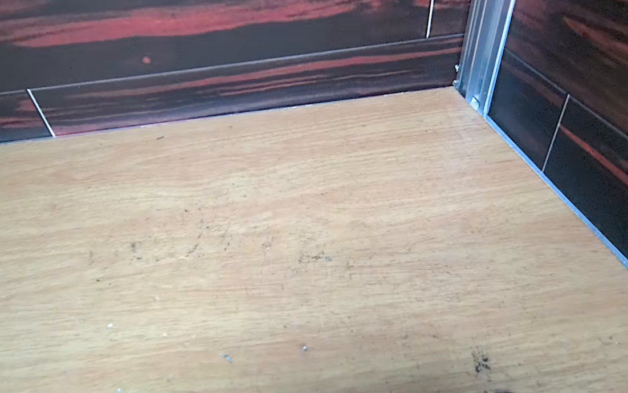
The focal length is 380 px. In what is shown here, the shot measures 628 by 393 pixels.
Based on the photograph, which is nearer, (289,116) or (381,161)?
(381,161)

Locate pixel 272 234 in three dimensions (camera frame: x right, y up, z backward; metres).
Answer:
(-0.032, -0.026, -0.285)

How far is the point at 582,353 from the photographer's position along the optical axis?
0.211m

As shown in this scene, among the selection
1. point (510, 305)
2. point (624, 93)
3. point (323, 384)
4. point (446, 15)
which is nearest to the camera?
point (323, 384)

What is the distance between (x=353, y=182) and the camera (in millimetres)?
330

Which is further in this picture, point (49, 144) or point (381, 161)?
point (49, 144)

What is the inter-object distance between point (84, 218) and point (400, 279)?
0.254m

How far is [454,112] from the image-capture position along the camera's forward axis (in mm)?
412

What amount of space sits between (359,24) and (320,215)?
9.63 inches

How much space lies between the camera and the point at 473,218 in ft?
0.960

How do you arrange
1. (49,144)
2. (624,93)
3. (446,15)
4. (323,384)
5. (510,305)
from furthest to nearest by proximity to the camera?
(446,15), (49,144), (624,93), (510,305), (323,384)

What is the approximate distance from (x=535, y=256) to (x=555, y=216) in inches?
1.86

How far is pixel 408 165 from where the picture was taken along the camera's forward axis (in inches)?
13.64

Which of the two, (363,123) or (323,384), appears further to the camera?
(363,123)

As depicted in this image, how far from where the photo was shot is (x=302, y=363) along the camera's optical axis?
209 millimetres

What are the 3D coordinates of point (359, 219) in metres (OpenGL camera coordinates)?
(0.034, -0.016, -0.294)

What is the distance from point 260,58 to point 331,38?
8.5cm

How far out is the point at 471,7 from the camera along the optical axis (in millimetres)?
446

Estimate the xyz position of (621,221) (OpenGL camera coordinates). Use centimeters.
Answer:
(24.0, -1.9, -31.6)

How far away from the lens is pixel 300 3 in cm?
41.5

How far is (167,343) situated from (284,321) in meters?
0.069

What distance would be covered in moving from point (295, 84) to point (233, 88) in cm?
7.4

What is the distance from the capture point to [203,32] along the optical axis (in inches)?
16.24
